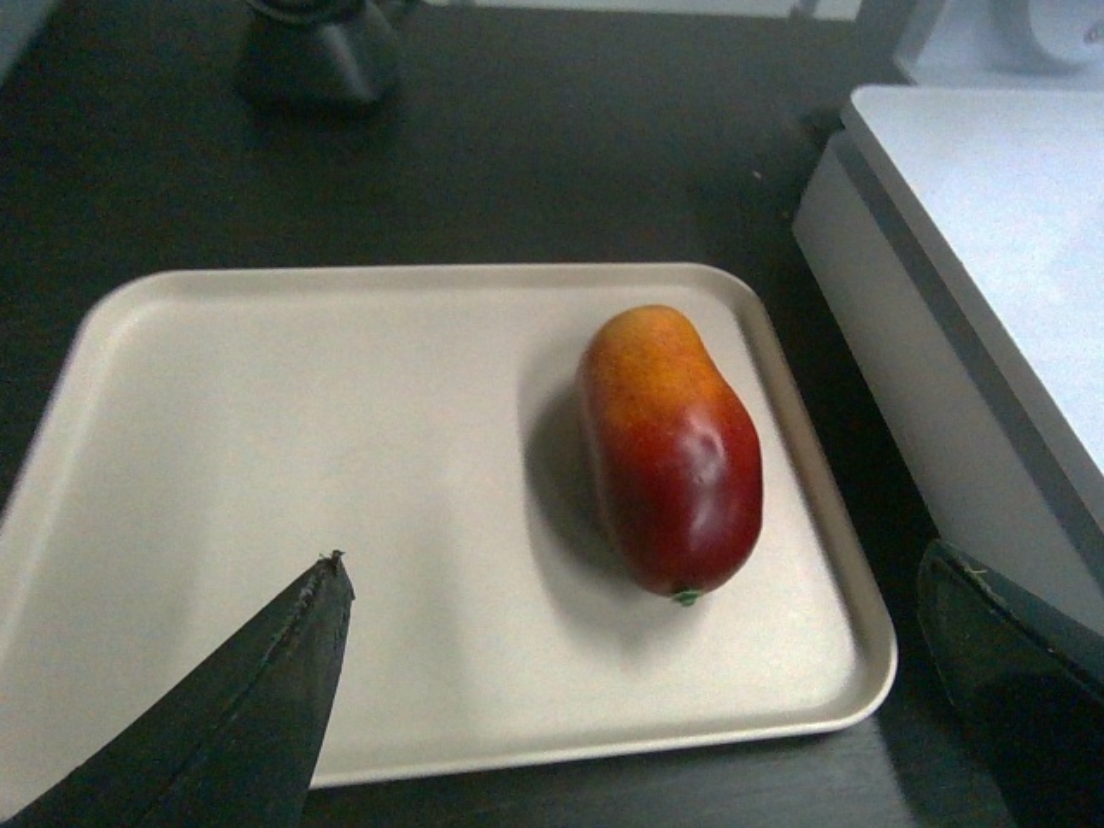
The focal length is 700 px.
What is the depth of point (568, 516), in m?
0.265
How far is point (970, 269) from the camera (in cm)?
24.0
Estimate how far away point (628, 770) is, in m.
0.218
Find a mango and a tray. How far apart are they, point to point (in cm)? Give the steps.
Mango: at (668, 451), depth ≈ 22.1 cm
Tray: at (259, 433), depth ≈ 27.8 cm
Difference across the image ≈ 15.6 cm
Depth difference = 27.8 − 22.1 = 5.7 cm
Straight-line distance = √(difference across the image² + depth difference²) = √(15.6² + 5.7²) = 16.6 cm
